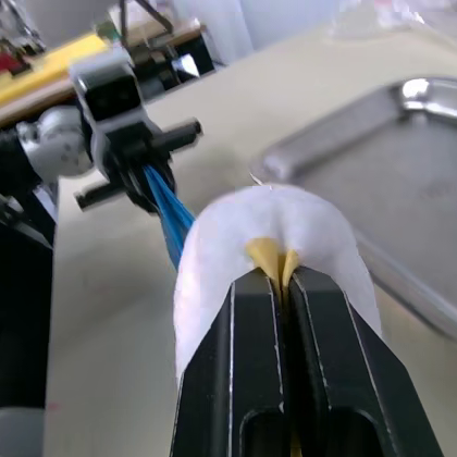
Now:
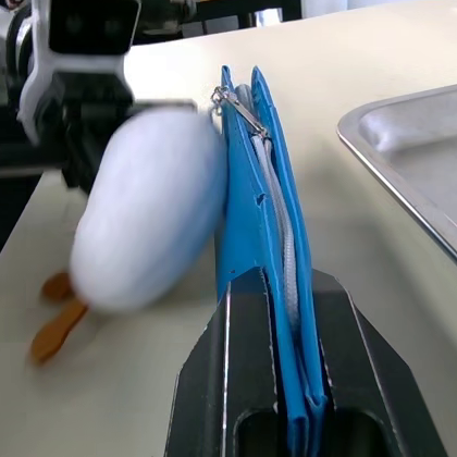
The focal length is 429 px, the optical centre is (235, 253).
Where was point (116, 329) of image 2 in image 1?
[149, 337]
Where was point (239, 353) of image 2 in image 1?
on the gripper
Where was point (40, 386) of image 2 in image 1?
[116, 382]
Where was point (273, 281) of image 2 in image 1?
on the gripper
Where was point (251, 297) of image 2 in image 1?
on the gripper
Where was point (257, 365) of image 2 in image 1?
on the gripper
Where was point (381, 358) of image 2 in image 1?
on the gripper
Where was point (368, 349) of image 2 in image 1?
on the gripper
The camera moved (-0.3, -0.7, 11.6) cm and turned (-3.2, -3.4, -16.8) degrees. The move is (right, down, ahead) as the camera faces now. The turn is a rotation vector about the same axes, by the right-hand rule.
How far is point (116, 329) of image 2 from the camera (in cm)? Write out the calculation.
In image 1: (149, 337)
Lens distortion: small
Without the rotation = (149, 337) rotated by (3.2, 3.4, 16.8) degrees = (159, 288)
Shift in x = 159 - 116 = 43 px
Pixels from centre = 159 - 235 = -76 px
Depth = (focal length · move right - pixels from centre · move ahead) / shift = (429 · (-0.3) - (-76) · 11.6) / 43 = (-128.7 - (-881.6)) / 43 = 752.9 / 43 = 17.5 cm
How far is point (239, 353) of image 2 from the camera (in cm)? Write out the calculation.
In image 1: it moves with the camera, so can't triangulate
Estimated depth ≈ 6.6 cm
